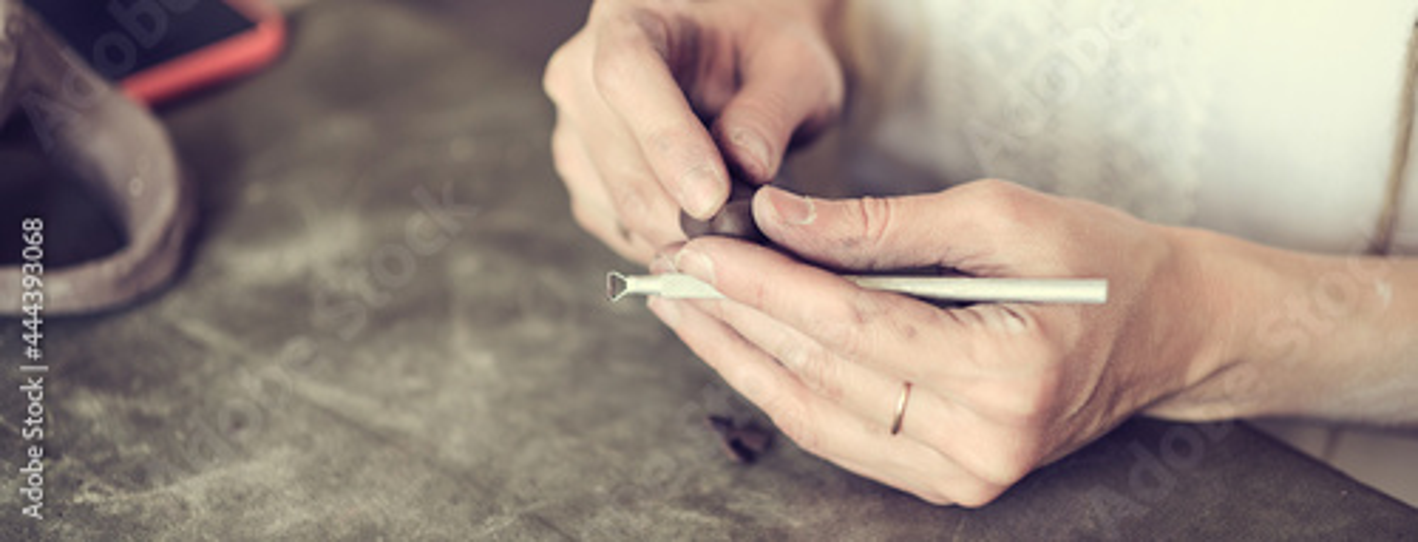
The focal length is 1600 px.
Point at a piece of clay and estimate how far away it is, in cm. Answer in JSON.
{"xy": [730, 217], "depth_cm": 50.8}
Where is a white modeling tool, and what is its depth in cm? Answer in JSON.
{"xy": [903, 285], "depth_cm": 48.4}
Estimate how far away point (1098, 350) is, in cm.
49.7
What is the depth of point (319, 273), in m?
0.658
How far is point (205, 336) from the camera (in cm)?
62.5
